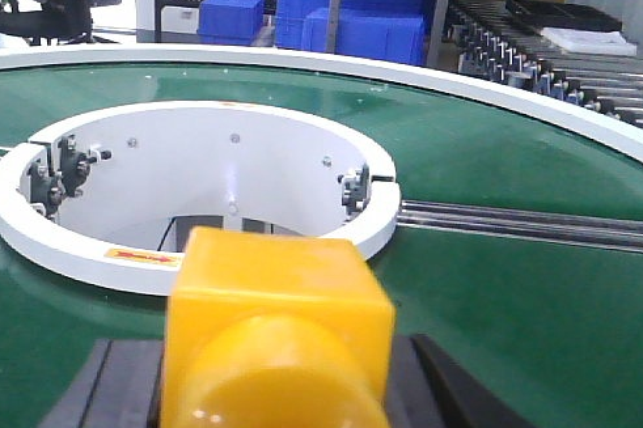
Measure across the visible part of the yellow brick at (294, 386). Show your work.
Actual size ~ 3.3 cm
Edge pixels: (161, 386), (385, 386)
Size in pixels = 385 - 161 = 224 px
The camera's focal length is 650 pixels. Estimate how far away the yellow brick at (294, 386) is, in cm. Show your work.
Depth = focal length * actual size / size in pixels = 650 * 3.3 / 224 = 9.6 cm
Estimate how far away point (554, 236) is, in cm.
89.6
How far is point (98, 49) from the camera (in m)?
1.64
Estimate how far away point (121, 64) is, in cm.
166.0
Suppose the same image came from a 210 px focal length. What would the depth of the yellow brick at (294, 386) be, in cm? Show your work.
Depth = focal length * actual size / size in pixels = 210 * 3.3 / 224 = 3.1 cm
